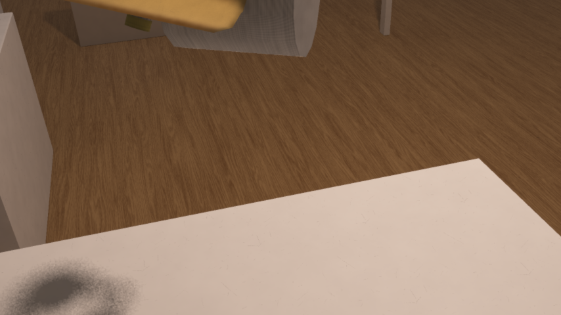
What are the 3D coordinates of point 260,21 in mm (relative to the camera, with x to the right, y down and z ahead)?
(-16, -108, 461)

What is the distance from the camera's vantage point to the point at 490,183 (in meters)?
0.93

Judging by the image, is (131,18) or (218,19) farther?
(131,18)

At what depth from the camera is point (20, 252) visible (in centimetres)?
82.8

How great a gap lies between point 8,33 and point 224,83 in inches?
45.91

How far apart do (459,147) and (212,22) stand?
207.8 centimetres

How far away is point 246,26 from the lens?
0.47 m

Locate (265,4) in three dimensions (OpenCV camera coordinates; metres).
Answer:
(-0.012, -0.120, 0.452)

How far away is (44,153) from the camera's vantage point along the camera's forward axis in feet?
7.33

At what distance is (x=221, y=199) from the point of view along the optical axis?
7.014 ft

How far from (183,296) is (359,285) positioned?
22.7 centimetres

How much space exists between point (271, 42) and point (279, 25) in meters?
0.02

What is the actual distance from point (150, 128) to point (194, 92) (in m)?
0.38

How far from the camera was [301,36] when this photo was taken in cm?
48.7

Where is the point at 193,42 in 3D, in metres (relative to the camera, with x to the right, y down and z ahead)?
(-0.075, -0.099, 0.502)

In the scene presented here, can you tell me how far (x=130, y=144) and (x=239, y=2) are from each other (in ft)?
6.95

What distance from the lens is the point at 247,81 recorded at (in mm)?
2953

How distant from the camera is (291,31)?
46.1 cm

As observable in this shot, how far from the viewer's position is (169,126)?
259.9 cm
